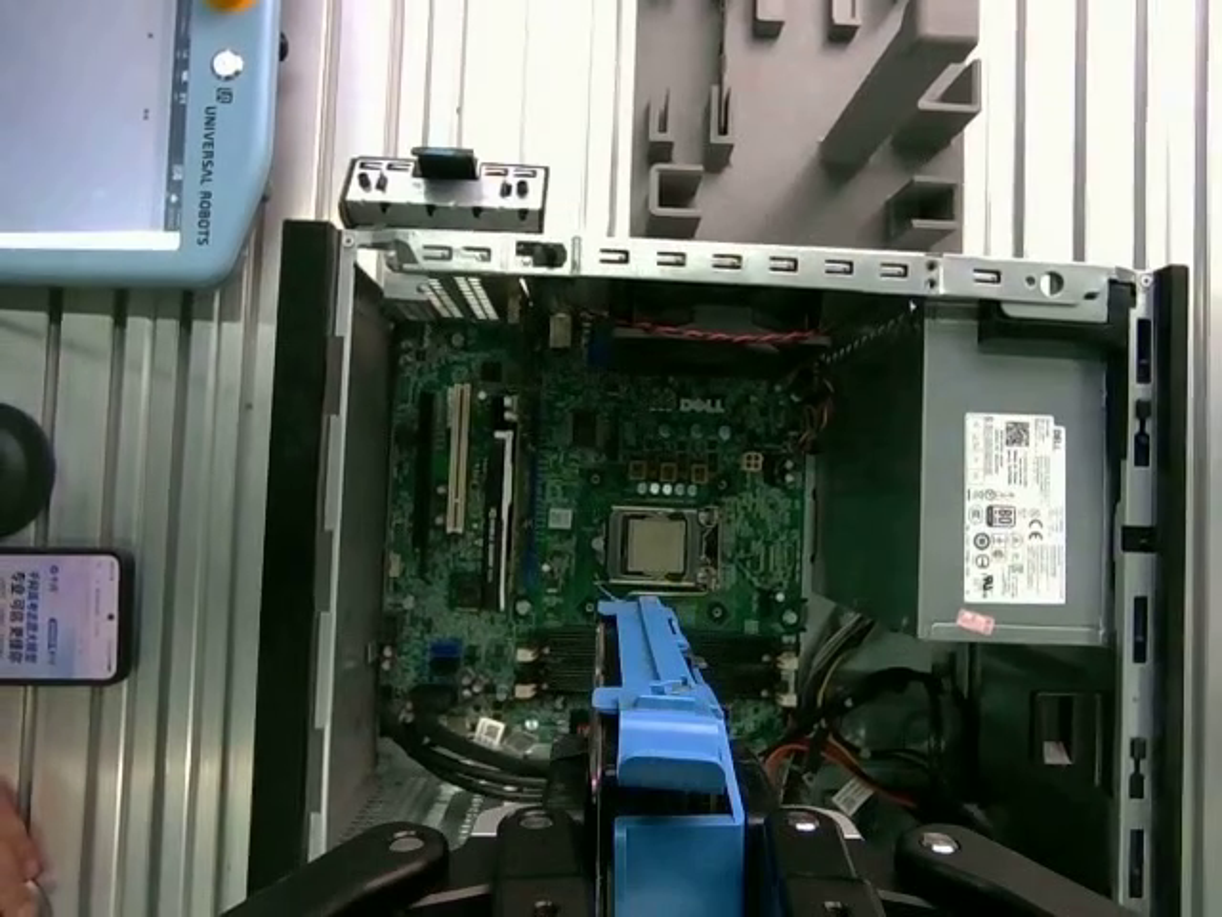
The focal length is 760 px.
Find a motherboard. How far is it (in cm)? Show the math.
Position in the image: (562, 482)
Edges: (389, 527), (807, 544)
Apparent size = √((807 - 389)² + (544 - 527)²) = 418 px
Actual size ≈ 24.5 cm
Depth = focal length × actual size / apparent size = 760 × 24.5 / 418 = 44.5 cm
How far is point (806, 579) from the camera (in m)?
0.453
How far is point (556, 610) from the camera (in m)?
0.439
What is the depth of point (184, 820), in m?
0.447
